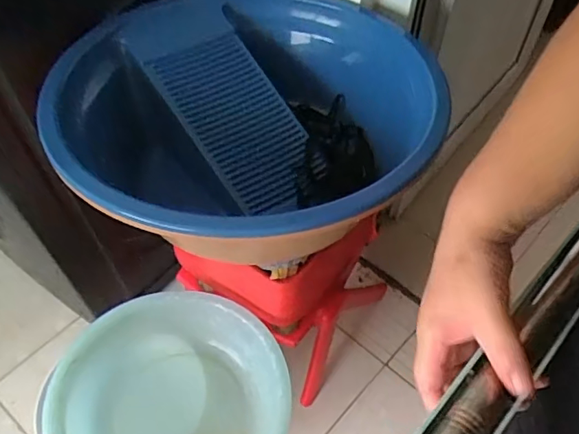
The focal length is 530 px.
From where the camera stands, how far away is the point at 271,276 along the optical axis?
72.6 cm

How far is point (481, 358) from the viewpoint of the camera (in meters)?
0.33

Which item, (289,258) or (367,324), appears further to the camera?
(367,324)

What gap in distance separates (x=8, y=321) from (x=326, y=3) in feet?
3.36

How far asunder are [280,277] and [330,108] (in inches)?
12.04

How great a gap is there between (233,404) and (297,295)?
217 millimetres

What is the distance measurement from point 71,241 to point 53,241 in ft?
0.09

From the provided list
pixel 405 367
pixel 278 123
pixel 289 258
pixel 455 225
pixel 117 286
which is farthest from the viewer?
pixel 405 367

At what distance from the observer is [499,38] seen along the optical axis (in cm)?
151.8

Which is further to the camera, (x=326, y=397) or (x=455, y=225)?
(x=326, y=397)

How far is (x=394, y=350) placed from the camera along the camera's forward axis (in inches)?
47.86

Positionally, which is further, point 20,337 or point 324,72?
point 20,337

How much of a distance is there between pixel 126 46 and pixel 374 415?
86.7 centimetres

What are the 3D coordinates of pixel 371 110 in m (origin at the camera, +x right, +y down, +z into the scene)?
(0.135, -0.172, 0.870)

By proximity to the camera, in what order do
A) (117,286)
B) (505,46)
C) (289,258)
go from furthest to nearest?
1. (505,46)
2. (117,286)
3. (289,258)

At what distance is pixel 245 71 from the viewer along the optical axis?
0.83 m

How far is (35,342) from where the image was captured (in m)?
1.30

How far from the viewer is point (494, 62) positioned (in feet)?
5.28

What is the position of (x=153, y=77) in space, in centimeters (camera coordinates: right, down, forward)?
(-19.3, -19.9, 79.7)

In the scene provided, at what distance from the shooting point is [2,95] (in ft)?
2.48

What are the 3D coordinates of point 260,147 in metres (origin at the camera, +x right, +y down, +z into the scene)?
(-0.041, -0.100, 0.792)

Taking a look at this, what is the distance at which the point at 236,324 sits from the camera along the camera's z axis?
0.82 metres

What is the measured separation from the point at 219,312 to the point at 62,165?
0.35 m
